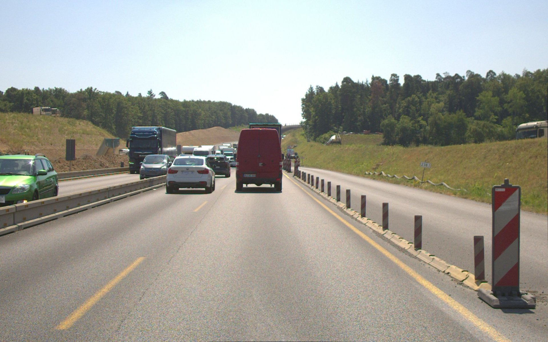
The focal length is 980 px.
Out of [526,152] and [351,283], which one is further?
[526,152]

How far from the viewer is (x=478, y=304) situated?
10.2 metres

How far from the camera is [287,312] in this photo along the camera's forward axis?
31.4 feet

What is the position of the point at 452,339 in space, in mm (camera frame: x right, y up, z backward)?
(1493, -1413, -8101)

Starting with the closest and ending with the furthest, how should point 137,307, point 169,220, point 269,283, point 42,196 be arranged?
point 137,307
point 269,283
point 169,220
point 42,196

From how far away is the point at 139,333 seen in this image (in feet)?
27.8

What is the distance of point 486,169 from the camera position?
179ft

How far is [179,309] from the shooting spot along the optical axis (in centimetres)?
970

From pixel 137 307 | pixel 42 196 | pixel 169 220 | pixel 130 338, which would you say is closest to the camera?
pixel 130 338

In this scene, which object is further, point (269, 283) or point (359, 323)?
point (269, 283)

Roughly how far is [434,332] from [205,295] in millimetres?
3067

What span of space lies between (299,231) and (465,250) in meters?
4.55

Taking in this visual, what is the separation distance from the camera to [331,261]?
46.4 ft

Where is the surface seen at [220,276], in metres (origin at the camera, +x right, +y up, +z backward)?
(-0.65, -1.36, -12.29)

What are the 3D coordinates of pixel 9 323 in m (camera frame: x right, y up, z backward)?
(-2.38, -1.41, -8.86)

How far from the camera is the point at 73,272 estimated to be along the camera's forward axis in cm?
1268

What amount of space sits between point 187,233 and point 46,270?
6111 millimetres

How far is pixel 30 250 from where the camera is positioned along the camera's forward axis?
1544 cm

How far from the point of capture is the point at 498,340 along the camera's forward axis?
817 cm

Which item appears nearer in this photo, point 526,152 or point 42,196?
point 42,196

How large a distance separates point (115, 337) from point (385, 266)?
602 cm

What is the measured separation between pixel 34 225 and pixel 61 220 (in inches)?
98.7

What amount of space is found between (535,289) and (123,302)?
4727mm
